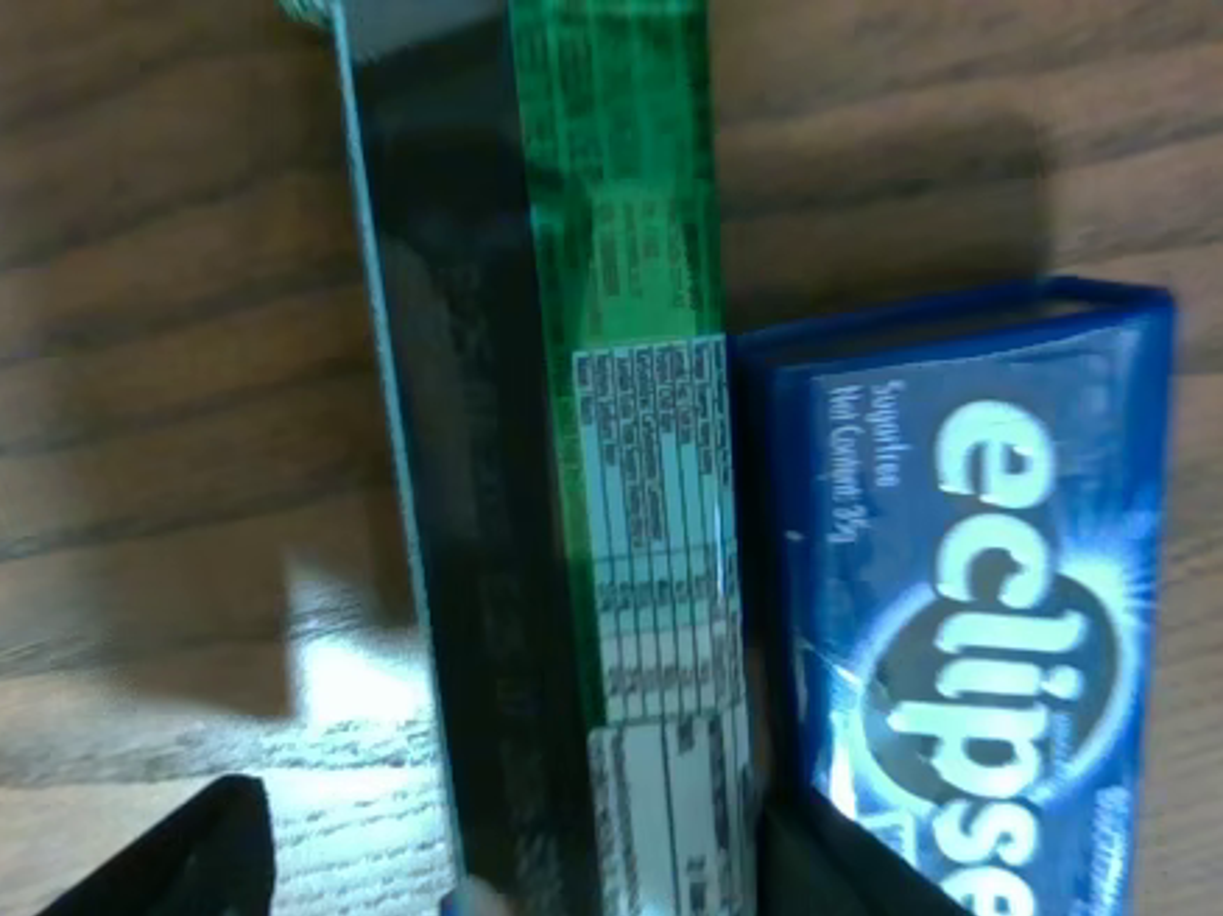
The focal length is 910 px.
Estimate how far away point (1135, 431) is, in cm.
8.2
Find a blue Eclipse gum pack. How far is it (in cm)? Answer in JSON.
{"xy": [953, 417], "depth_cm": 7.9}
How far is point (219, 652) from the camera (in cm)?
10.6
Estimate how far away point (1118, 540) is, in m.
0.085
